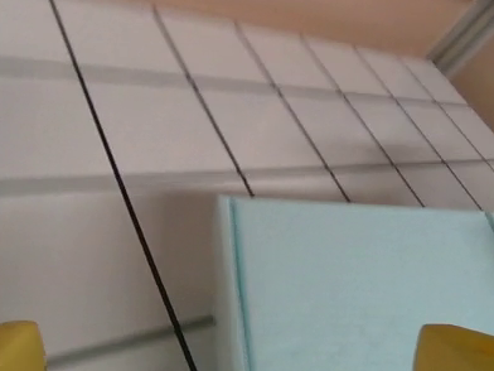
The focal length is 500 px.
Operator: Is the fingertip distance to the box @ (376,303) shorter than 90 millimeters? True or false?
Robot: False
